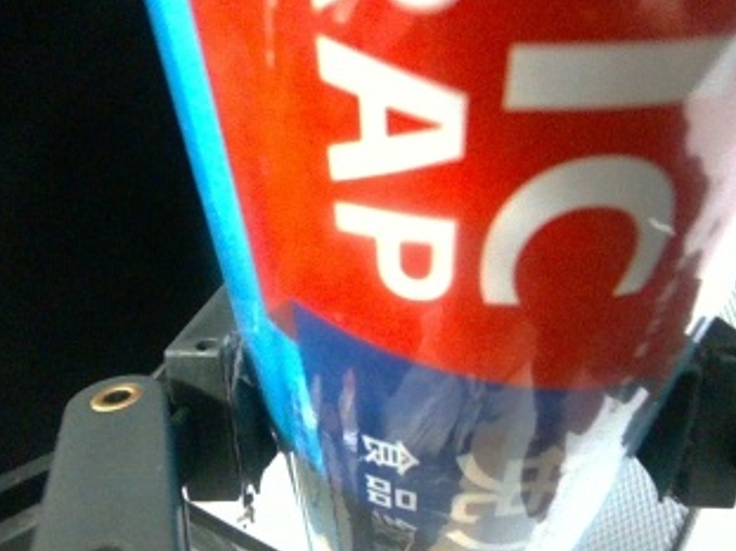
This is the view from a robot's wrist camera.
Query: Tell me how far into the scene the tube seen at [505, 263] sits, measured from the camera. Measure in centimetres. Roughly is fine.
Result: 4 centimetres.
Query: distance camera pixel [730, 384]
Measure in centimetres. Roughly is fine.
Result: It's roughly 7 centimetres from the lens.
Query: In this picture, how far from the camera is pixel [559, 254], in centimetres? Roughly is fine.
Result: That's 4 centimetres.
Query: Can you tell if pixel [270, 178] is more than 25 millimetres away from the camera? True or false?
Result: True
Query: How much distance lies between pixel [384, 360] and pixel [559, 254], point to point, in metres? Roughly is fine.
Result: approx 0.02 metres
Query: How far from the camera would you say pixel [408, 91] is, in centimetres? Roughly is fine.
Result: Close to 3 centimetres.
